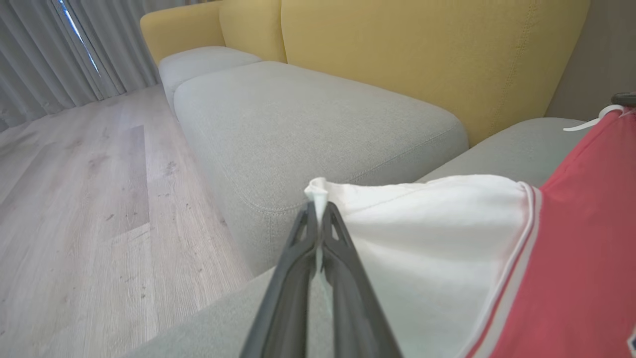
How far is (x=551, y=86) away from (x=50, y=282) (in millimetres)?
1565

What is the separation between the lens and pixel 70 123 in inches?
78.03

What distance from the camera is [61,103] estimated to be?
7.657ft

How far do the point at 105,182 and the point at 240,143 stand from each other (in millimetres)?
1070

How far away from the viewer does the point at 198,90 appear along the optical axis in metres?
0.92

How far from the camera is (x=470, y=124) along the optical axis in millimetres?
609

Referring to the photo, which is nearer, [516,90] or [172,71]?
[516,90]

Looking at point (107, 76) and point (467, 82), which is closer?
point (467, 82)

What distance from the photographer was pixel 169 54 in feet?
6.62

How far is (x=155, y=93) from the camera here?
2.37 meters

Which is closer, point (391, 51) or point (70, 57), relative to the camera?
point (391, 51)

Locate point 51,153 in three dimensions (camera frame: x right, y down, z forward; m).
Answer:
(-1.781, -0.242, 1.528)

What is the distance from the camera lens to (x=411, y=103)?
2.005 feet

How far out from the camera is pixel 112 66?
243.1cm

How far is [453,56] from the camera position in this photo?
57.5 centimetres

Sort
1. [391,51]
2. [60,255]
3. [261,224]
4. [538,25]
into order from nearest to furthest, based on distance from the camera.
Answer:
1. [261,224]
2. [538,25]
3. [391,51]
4. [60,255]

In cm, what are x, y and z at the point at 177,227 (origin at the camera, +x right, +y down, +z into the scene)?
(-50.2, 13.7, 85.7)

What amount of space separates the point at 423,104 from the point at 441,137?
0.13 meters

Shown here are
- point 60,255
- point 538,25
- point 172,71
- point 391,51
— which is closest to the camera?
point 538,25

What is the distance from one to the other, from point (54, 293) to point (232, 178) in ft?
2.47

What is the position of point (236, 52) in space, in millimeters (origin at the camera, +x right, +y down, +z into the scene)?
(-537, -905, 1582)

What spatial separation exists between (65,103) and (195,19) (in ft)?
5.60

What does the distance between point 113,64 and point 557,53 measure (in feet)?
11.25
